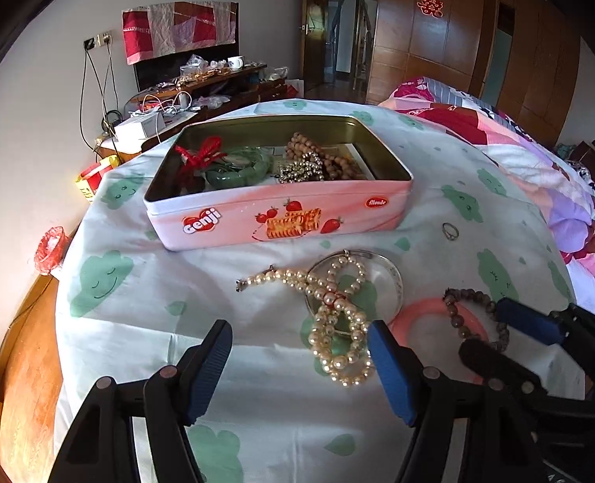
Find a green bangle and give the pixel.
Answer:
(239, 173)

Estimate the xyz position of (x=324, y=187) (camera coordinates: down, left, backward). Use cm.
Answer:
(-3.5, -1.8, -15.2)

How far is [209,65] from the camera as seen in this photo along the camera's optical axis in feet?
3.48

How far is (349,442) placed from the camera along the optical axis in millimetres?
81

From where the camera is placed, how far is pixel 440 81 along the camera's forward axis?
1.96 metres

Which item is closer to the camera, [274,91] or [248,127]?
[248,127]

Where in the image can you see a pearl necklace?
(331, 304)

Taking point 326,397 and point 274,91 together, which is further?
point 274,91

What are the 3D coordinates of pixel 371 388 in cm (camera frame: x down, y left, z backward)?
(7.7, -3.9, -10.6)

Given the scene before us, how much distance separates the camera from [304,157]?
0.23 meters

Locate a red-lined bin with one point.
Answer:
[51, 246]

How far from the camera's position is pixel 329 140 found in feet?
0.92

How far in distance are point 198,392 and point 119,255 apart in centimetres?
14.1

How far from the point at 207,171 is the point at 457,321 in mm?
238

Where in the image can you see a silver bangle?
(392, 271)

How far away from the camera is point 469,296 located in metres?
0.14

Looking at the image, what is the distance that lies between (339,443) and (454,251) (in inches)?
6.83

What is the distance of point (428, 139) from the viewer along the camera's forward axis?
1.096 ft

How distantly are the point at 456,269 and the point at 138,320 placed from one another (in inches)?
9.10

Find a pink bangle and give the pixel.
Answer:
(425,316)

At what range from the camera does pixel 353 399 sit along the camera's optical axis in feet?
0.33

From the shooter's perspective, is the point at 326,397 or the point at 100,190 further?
the point at 100,190

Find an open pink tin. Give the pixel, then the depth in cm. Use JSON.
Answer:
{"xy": [277, 218], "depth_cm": 16.4}
